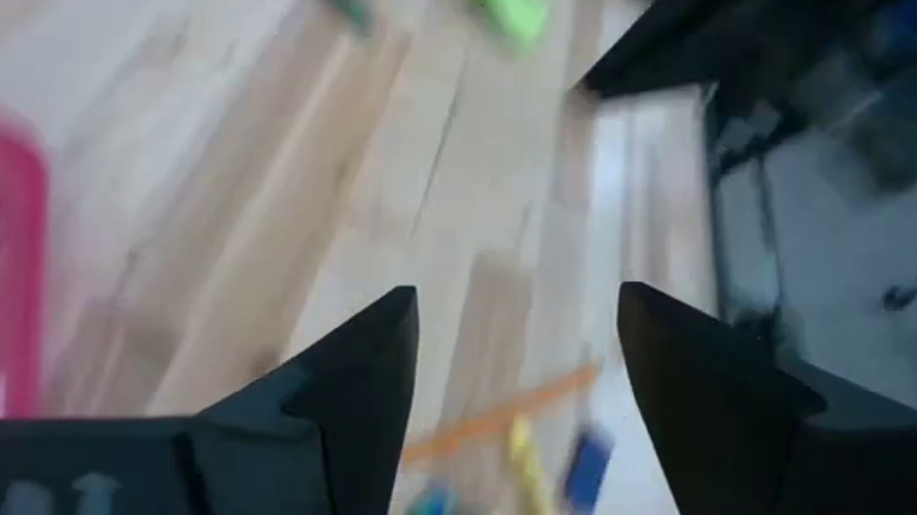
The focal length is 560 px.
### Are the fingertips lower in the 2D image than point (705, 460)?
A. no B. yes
A. no

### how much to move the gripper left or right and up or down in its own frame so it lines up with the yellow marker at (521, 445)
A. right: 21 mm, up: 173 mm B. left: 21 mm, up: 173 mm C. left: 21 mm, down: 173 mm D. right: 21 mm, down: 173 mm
D. right: 21 mm, down: 173 mm

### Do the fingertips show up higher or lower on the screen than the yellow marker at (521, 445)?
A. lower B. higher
B. higher

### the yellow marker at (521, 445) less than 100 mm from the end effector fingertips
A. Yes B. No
B. No

